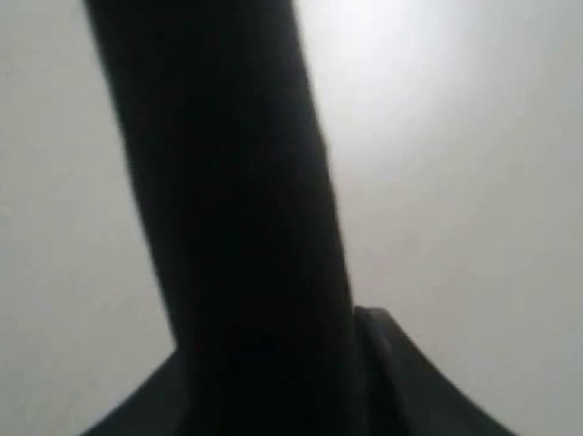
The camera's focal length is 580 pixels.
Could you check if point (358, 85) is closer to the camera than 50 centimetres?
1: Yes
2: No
1
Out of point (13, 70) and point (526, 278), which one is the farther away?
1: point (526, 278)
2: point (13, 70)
1
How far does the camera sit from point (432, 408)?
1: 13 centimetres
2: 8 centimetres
2
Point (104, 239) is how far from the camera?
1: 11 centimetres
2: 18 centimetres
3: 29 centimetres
2
